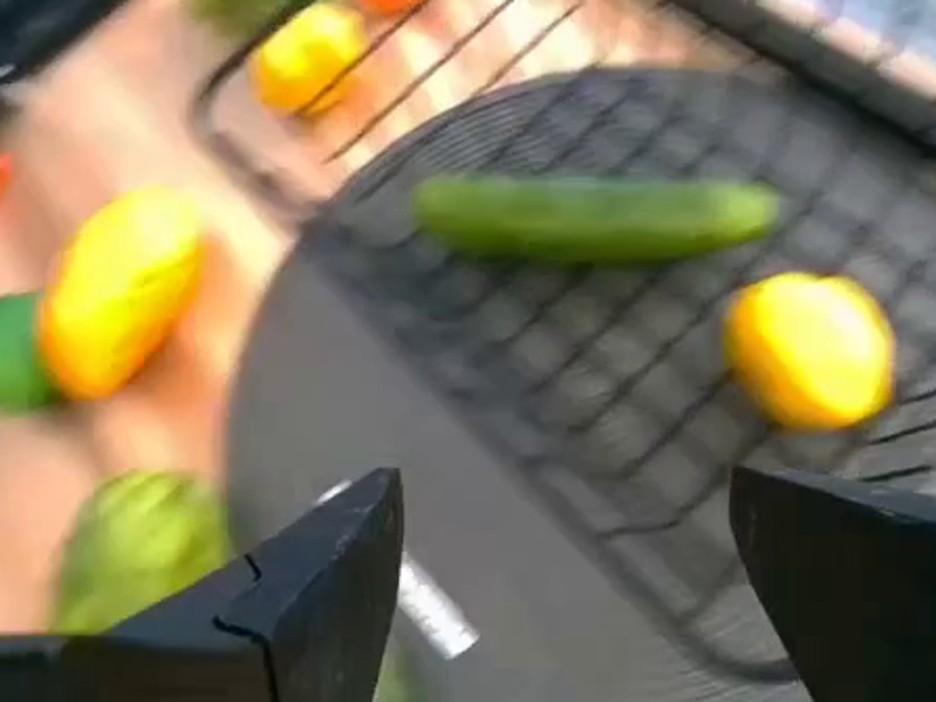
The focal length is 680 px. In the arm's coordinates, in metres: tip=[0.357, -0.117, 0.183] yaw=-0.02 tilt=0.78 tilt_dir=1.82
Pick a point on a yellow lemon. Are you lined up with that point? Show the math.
Yellow lemon: pixel (809, 337)
Spot straight below the gripper: (653, 590)
Error right in the picture ≈ 0.069 m
Error up in the picture ≈ 0.090 m
Picture right, in the arm's axes = (cos(yaw), sin(yaw)) = (cos(-0.02), sin(-0.02)) = (1.000, -0.020)
Picture up, in the arm's axes = (-sin(yaw), cos(yaw)) = (0.020, 1.000)
Move = error right × picture right + error up × picture up = 0.069 × (1.000, -0.020) + 0.090 × (0.020, 1.000) = (0.071, 0.089) m
New position = tip + move = (0.357, -0.117) + (0.071, 0.089) = (0.428, -0.028) m
Distance to move = √(0.071² + 0.089²) = 0.114 m
Lined up (within 0.02 m)? 0.114 ≥ 0.02, so no
